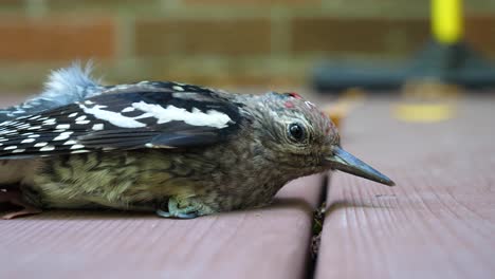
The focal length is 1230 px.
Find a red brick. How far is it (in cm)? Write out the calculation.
Pixel: (359, 35)
Opposite edges: (292, 36), (428, 34)
Size in the image = sqrt((428 - 292)^2 + (36 - 34)^2) = 136 px
Real size ≈ 19.0 cm
Distance from the camera = focal length * real size / size in the image = 1230 * 19.0 / 136 = 171.8 cm
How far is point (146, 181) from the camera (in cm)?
66.5
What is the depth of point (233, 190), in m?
0.672
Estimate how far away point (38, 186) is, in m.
0.679
